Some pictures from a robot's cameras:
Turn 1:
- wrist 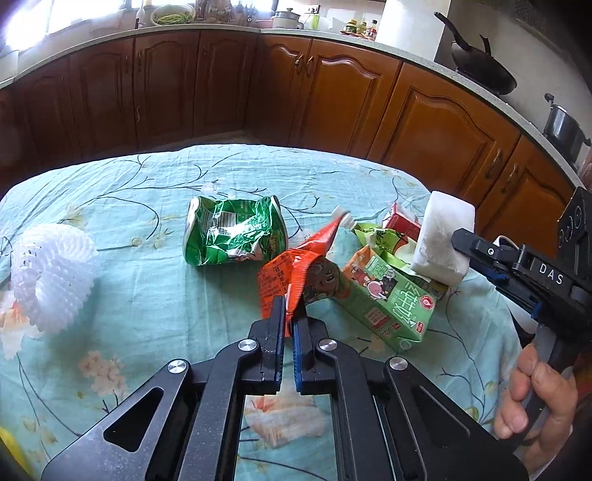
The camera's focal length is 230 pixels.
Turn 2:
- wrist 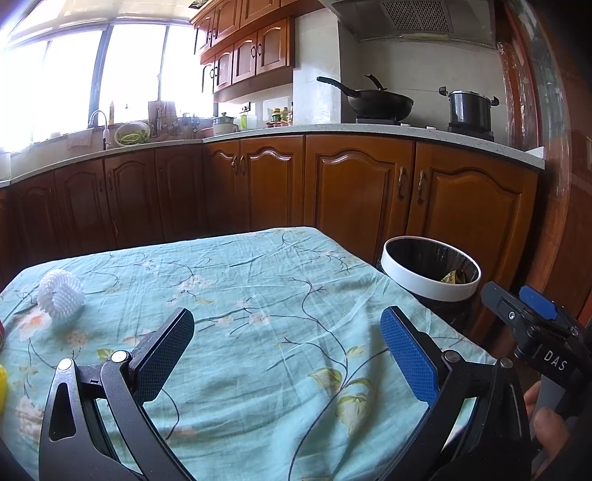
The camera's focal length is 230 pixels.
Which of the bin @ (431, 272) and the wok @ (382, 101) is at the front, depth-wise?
The bin.
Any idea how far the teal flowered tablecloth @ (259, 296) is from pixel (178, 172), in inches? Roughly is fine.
53 inches.
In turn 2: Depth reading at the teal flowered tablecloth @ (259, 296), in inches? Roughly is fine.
12 inches.
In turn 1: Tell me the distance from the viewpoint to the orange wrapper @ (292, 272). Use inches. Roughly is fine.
5 inches.
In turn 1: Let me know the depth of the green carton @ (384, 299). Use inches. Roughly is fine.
6 inches.
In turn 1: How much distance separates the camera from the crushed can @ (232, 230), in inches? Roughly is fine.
7 inches.
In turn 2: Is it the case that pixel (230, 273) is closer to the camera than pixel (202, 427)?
No.
